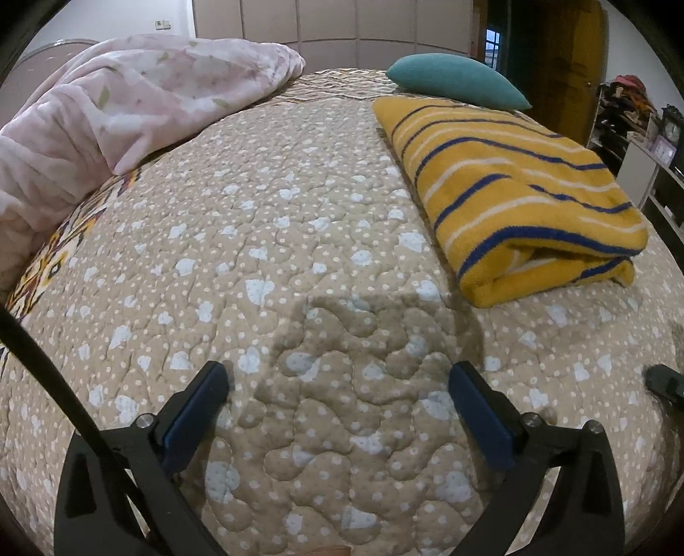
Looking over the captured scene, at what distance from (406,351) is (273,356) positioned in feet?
0.190

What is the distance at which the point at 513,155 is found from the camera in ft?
0.420

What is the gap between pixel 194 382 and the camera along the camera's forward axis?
0.087 meters

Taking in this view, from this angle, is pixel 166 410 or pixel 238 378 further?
pixel 238 378

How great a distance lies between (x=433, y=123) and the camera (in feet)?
0.541

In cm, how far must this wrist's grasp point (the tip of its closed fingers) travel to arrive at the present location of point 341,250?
5.9

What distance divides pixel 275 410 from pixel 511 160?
0.611 ft

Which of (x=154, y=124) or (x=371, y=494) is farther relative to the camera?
(x=154, y=124)

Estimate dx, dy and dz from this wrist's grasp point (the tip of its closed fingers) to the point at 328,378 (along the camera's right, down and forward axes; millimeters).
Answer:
(-5, 2, -27)

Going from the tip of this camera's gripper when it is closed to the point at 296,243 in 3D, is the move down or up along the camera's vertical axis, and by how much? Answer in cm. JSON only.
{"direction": "up", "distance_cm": 6.1}

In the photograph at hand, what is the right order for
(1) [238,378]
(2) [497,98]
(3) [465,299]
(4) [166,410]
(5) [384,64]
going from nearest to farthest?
(4) [166,410], (1) [238,378], (3) [465,299], (2) [497,98], (5) [384,64]

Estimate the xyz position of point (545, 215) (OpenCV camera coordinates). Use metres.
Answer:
(0.096, -0.034, 0.092)

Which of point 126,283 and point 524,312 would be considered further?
point 126,283

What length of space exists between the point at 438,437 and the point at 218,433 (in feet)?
0.284

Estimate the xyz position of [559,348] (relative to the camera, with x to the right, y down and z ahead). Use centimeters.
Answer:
(11.7, 3.2, 10.1)

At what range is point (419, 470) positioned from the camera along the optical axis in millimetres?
77

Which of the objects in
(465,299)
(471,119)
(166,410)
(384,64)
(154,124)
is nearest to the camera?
(166,410)

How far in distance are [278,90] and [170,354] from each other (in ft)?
2.884

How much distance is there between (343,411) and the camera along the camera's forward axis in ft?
0.308

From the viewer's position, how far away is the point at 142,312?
0.123 m

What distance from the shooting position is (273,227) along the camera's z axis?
16.7 cm

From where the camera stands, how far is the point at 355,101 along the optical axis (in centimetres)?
43.2

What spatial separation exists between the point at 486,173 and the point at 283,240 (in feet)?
0.409

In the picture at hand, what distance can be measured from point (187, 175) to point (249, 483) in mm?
289

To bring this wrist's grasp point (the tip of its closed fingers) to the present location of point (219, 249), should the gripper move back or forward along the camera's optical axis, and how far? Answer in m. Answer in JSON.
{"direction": "forward", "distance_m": 0.025}

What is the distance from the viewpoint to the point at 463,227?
11.4 centimetres

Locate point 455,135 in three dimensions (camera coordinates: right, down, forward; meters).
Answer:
(0.076, -0.101, 0.141)
